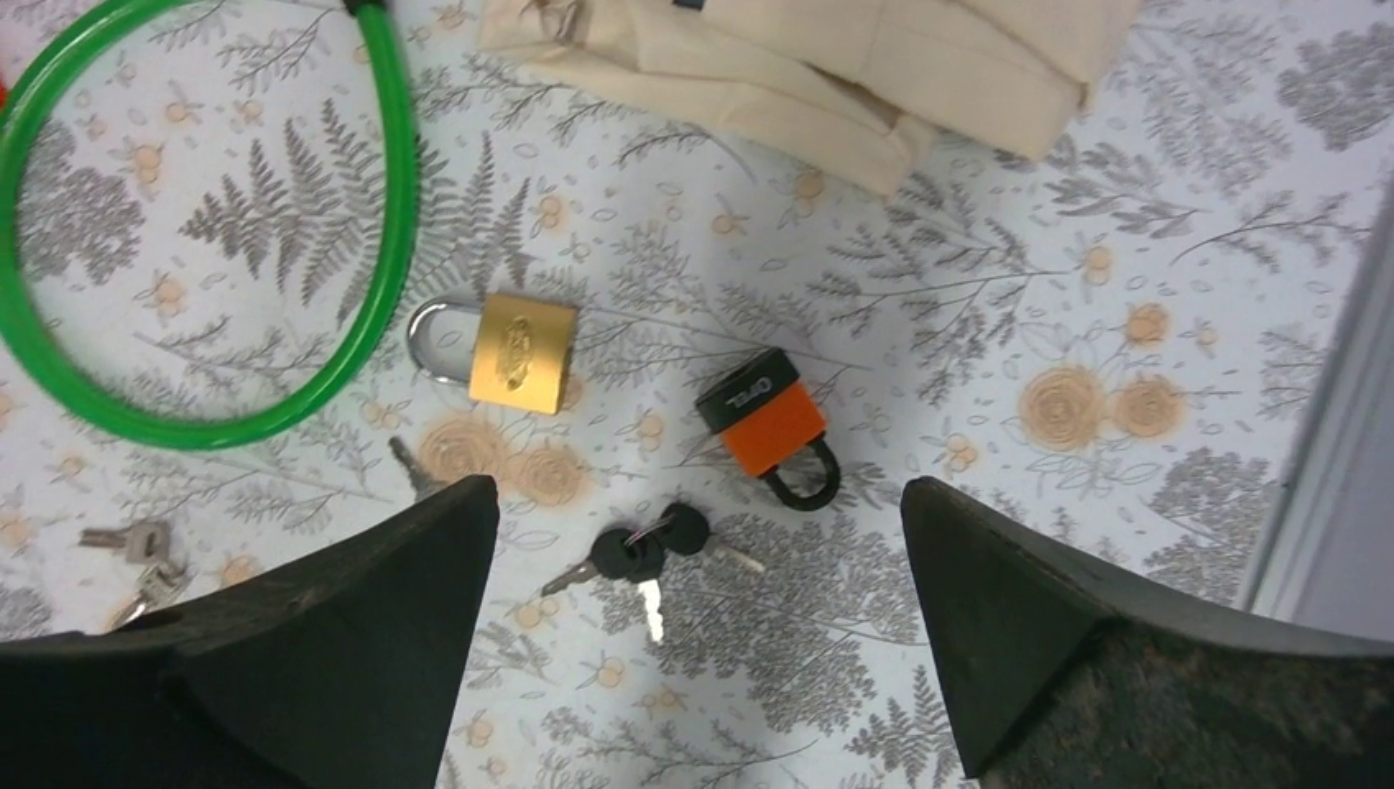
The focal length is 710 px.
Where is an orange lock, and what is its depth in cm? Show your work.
Position in the image: (757, 410)
Opposite edges: (741, 463), (819, 412)
Apparent span = √((819 - 741)² + (463 - 412)²) = 93 px
Real span ≈ 4.1 cm
Distance = focal length · real span / apparent span = 710 · 4.1 / 93 = 31.3 cm
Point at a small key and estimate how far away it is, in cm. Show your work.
Position in the image: (684, 535)
Opposite edges: (661, 519), (765, 571)
Apparent span = √((765 - 661)² + (571 - 519)²) = 116 px
Real span ≈ 5.5 cm
Distance = focal length · real span / apparent span = 710 · 5.5 / 116 = 33.7 cm
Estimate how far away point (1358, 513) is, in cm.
33.8
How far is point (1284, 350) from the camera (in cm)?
33.2
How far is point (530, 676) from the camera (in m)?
0.34
